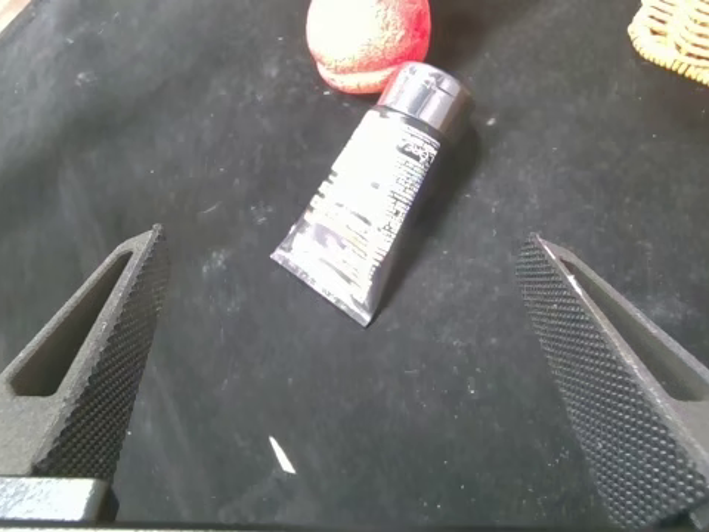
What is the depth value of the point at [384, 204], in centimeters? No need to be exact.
Depth: 25cm.
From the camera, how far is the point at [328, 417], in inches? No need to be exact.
About 9in from the camera.
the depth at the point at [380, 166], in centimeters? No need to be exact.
It's roughly 25cm from the lens.
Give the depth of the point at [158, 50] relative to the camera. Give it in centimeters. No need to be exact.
43cm or so.
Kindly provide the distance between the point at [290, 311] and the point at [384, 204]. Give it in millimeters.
About 81mm.
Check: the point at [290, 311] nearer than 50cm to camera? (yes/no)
Yes
